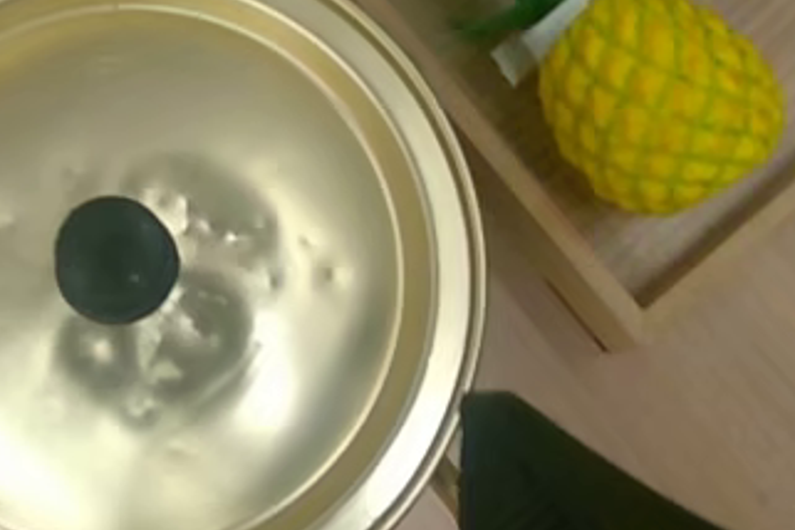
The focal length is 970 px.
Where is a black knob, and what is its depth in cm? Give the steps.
Position in the image: (115, 246)
Edges: (117, 196), (117, 323)
Span in the image = 323 - 196 = 127 px
Real span: about 2.8 cm
Distance = focal length * real span / span in the image = 970 * 2.8 / 127 = 21.4 cm
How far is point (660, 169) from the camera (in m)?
0.26
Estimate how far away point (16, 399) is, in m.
0.22
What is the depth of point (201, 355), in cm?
22.3
